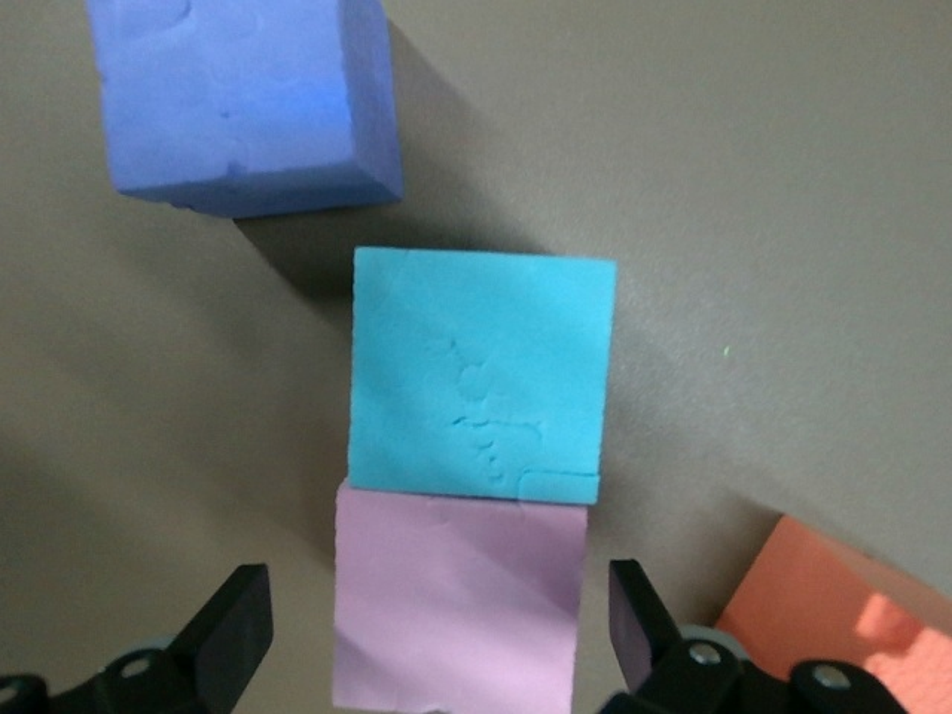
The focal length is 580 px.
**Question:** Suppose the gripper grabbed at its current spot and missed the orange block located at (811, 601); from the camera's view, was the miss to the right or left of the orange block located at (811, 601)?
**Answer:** left

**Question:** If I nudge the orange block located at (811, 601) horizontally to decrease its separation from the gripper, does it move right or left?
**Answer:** left

